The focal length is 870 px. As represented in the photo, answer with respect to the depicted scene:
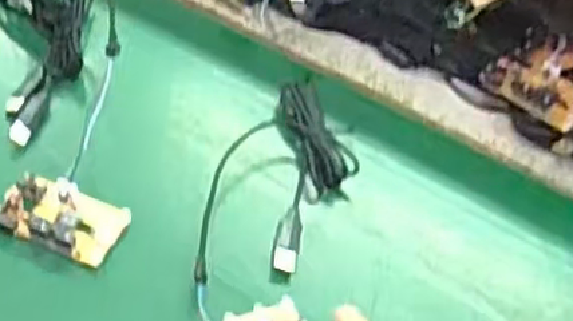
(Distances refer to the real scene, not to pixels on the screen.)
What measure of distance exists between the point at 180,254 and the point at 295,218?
0.08 metres

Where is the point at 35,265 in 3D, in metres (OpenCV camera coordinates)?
(-0.150, 0.063, 0.508)

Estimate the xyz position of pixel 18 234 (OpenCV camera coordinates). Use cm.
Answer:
(-16.3, 4.5, 51.5)

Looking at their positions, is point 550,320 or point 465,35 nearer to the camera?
point 550,320

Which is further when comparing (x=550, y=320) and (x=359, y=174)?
(x=359, y=174)

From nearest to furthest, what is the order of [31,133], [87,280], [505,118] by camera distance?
[87,280], [31,133], [505,118]

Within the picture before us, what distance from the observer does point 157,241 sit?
1.717ft

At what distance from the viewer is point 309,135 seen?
1.976 feet

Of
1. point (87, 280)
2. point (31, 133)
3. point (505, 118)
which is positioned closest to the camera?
point (87, 280)

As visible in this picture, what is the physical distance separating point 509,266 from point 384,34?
8.75 inches

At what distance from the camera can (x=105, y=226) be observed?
52.6 centimetres

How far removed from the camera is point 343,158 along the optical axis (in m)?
0.58

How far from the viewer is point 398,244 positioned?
56.3 cm

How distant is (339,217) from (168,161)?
12.1 centimetres

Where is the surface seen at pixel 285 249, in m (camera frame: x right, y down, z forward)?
(-0.001, 0.055, 0.537)

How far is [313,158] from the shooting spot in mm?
594

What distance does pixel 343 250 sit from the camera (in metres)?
0.55

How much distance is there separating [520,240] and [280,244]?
15.5cm

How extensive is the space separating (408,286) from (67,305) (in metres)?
0.21

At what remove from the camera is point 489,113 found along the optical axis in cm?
65.6

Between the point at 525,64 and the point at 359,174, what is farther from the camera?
the point at 525,64

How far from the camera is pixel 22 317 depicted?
1.617ft

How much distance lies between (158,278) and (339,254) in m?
0.12
